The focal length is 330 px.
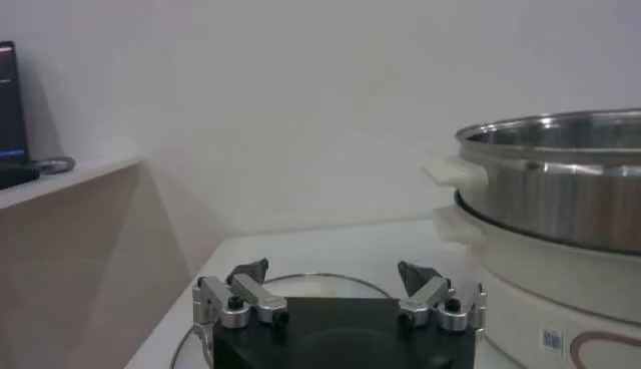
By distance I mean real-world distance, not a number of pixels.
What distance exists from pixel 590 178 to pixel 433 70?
49.0 centimetres

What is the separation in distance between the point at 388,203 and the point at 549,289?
0.461 m

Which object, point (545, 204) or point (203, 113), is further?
point (203, 113)

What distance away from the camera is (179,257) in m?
0.787

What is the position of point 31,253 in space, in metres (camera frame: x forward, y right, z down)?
(0.804, -0.717, 0.165)

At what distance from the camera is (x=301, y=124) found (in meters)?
0.696

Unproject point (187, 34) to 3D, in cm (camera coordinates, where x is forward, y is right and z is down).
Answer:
(66.9, -27.5, -30.9)

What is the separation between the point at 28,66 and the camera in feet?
2.304

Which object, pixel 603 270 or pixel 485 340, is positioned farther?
pixel 485 340

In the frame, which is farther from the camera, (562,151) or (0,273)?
(0,273)

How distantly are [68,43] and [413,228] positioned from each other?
81.4cm

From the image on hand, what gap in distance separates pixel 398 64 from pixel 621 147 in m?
0.392

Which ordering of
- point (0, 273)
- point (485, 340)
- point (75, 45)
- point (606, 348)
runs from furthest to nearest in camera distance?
1. point (0, 273)
2. point (75, 45)
3. point (485, 340)
4. point (606, 348)

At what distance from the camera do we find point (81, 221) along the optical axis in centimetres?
77.7

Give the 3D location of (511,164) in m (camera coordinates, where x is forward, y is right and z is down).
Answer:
(0.270, 0.156, -0.017)

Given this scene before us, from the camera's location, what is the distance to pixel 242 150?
71.6cm

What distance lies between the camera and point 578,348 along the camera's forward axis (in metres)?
0.257

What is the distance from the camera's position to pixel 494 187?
0.950ft

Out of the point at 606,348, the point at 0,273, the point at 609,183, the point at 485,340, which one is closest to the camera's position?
the point at 609,183

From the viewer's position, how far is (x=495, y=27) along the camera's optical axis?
63.2 centimetres

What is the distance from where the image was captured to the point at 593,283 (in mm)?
235

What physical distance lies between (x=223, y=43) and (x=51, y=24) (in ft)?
1.202

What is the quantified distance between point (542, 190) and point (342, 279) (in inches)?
13.17
